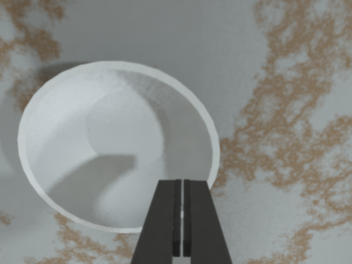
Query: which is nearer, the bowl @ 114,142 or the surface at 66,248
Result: The bowl @ 114,142
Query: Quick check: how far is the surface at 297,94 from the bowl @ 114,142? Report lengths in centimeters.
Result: About 9.3 centimeters
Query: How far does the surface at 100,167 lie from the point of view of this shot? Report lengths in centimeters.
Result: About 15.2 centimeters
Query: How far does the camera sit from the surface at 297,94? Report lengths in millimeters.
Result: About 142 millimeters
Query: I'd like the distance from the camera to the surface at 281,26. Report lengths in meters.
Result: About 0.128 meters
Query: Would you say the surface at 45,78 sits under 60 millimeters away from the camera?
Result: Nope
